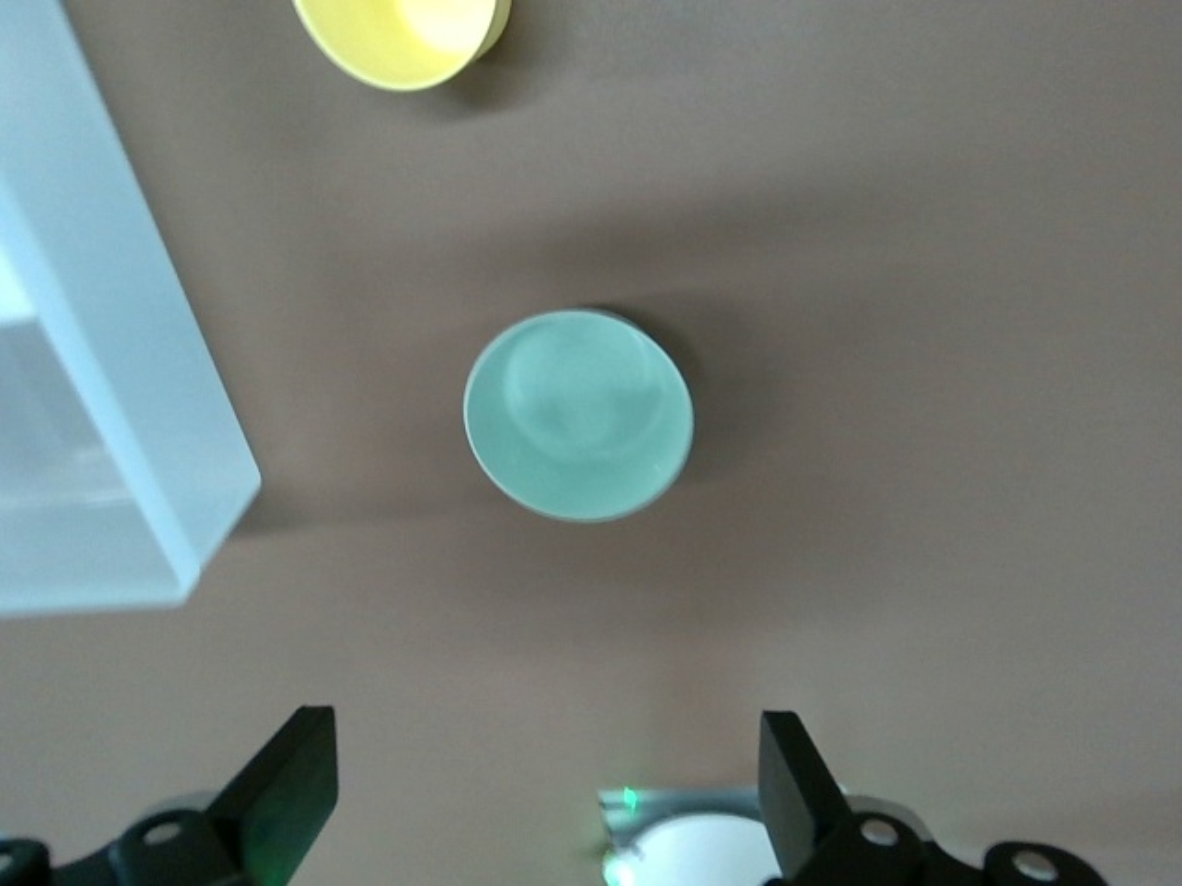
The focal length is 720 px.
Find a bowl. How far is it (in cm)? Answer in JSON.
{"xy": [577, 401], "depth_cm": 41.4}
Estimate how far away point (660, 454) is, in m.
0.41
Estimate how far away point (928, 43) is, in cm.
31.4
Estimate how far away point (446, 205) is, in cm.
36.6
